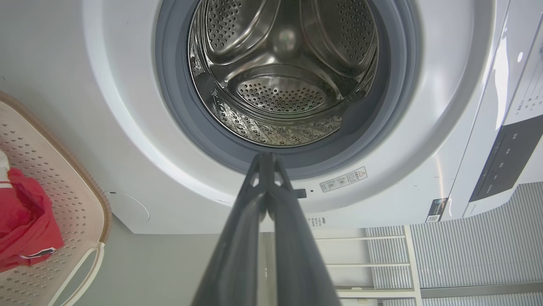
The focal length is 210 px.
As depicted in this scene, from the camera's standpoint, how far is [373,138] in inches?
12.50

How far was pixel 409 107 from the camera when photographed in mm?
285

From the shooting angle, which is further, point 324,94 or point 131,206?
point 324,94

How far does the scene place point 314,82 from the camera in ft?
2.210

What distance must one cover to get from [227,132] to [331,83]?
16.12 inches

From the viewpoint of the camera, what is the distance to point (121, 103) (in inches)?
12.76

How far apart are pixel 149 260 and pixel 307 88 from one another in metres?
0.725

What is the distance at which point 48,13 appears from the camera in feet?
0.799

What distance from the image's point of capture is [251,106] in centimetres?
73.8

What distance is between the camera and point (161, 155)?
37.9 cm

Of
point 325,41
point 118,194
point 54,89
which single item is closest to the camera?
point 54,89

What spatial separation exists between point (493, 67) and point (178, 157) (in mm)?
472

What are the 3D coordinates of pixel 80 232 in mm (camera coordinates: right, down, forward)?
(-339, 152, 358)

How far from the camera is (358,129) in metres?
0.332

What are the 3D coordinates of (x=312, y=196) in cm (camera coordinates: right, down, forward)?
(8.0, 9.7, 40.6)

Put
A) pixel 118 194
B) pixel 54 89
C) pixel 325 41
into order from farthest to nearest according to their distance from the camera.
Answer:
pixel 325 41, pixel 118 194, pixel 54 89

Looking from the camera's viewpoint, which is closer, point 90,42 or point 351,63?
point 90,42

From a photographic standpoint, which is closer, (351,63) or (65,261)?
(65,261)

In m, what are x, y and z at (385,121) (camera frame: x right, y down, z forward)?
(0.165, -0.037, 0.297)

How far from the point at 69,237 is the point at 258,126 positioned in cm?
53.4

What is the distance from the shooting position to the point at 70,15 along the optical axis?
24.2cm

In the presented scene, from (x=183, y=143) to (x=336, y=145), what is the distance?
267 millimetres

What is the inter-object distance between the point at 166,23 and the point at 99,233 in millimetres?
367
